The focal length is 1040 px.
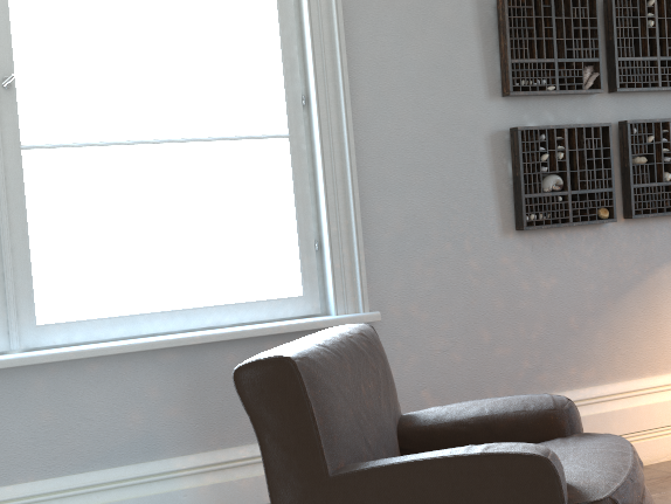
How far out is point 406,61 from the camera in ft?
13.2

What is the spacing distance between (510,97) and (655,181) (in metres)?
0.76

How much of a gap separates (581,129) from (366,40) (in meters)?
1.00

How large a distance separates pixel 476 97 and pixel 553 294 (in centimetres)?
87

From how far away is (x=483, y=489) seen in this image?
2.35 m

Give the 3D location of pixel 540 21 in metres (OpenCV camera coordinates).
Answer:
(0.83, -0.93, 4.22)

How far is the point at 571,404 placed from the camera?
2999mm

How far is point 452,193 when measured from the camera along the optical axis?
13.4ft

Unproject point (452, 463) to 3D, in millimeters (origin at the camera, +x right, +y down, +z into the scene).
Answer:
(267, 481, 2376)

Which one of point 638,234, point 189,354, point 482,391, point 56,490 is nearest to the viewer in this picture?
point 56,490

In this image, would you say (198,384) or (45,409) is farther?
(198,384)

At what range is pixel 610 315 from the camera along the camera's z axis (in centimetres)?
440

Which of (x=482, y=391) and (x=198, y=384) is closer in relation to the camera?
(x=198, y=384)

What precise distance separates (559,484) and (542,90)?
2.29 metres

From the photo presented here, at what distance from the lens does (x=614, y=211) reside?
14.3 ft

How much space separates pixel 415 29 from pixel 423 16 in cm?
7

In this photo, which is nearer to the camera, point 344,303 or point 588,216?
point 344,303

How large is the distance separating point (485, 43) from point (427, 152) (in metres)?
0.53

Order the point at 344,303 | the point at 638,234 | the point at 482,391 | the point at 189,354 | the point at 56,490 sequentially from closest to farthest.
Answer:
the point at 56,490 < the point at 189,354 < the point at 344,303 < the point at 482,391 < the point at 638,234

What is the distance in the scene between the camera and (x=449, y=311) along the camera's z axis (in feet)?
13.4

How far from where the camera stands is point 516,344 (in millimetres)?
4195

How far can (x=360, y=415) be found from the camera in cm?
272

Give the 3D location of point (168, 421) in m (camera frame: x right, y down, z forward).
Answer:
(-0.58, 0.59, 3.59)
